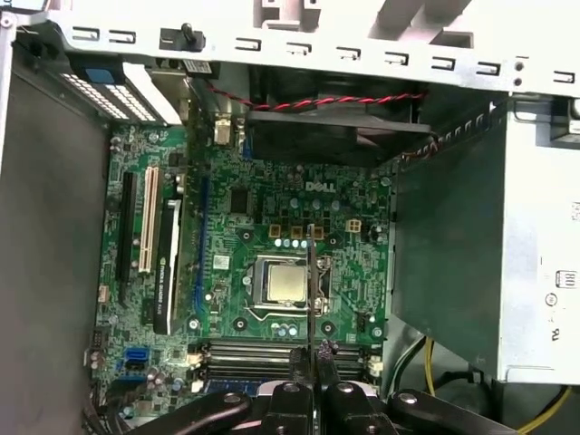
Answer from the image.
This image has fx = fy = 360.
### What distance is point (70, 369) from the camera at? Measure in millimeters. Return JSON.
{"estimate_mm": 264}

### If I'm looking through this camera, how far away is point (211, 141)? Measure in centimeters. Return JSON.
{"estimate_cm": 30.9}

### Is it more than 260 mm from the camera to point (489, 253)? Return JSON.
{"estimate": false}

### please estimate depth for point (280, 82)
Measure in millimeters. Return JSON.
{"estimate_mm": 172}

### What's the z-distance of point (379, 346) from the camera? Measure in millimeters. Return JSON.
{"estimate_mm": 311}

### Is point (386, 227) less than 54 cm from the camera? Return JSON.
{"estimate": true}

